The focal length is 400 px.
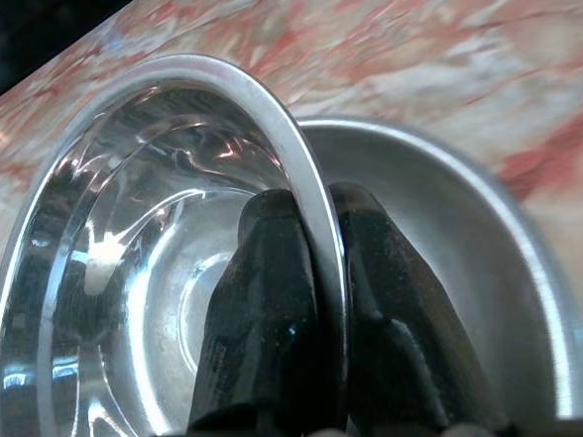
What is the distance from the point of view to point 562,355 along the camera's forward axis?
91 mm

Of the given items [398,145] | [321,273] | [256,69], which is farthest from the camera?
[256,69]

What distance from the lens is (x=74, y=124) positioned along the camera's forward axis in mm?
128

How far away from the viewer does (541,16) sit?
0.190 m

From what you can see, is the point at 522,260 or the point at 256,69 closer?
the point at 522,260

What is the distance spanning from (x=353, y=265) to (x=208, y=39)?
37.5cm

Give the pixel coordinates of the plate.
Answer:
(469, 245)

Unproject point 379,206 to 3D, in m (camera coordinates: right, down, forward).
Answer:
(0.017, -0.002, 0.076)

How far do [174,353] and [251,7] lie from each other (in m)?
0.343

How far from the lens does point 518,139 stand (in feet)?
0.495

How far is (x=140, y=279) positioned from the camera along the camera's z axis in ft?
0.504

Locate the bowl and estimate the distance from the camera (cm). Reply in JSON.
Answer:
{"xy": [123, 285], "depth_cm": 15.5}

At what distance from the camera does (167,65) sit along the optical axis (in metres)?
0.104

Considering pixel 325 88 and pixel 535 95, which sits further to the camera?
pixel 325 88

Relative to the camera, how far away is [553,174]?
0.133 metres

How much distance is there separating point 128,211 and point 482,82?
163 millimetres

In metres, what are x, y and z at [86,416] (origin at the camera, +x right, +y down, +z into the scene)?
(-0.073, 0.071, 0.140)

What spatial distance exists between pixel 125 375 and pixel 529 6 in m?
0.249

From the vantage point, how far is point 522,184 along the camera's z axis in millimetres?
134
